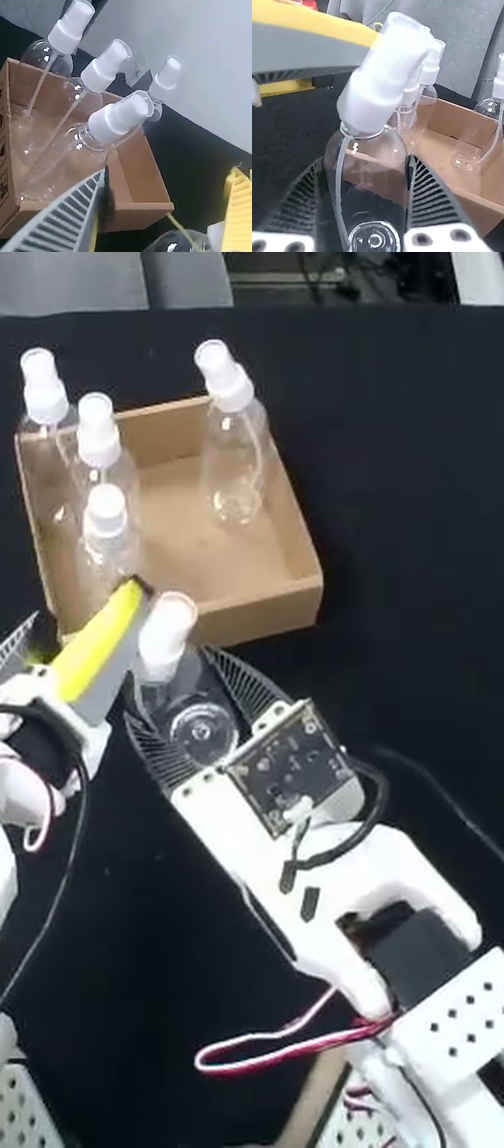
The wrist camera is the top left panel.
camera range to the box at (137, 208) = 0.278 m
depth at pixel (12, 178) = 0.212 m
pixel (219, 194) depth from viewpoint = 0.476 m
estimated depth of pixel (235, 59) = 1.021 m
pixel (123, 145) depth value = 0.381 m
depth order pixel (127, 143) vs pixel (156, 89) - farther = Pixel (127, 143)
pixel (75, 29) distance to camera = 0.239 m
